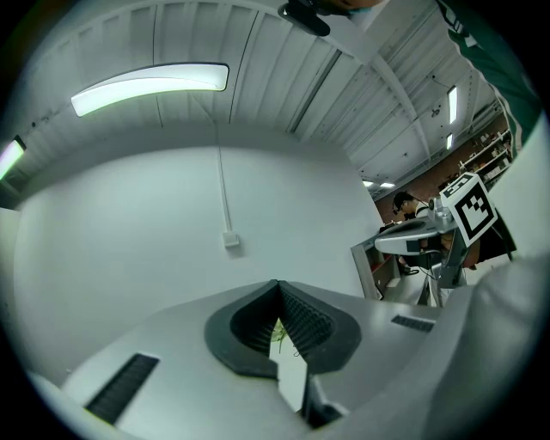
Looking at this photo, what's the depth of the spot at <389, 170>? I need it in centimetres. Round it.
~305cm
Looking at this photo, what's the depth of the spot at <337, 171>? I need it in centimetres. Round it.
~151cm
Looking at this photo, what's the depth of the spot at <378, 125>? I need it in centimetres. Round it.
~153cm
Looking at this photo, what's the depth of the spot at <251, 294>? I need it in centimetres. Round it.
~9cm
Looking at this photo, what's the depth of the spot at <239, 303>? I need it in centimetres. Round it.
~7cm
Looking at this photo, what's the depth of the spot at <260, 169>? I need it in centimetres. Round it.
~106cm
